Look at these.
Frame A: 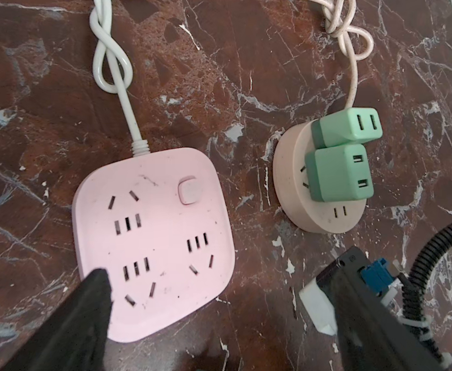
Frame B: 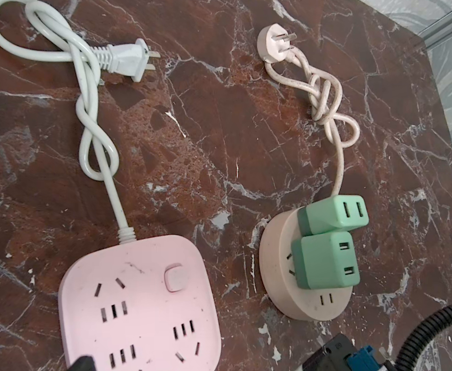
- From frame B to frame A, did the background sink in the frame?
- no
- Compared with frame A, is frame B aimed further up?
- yes
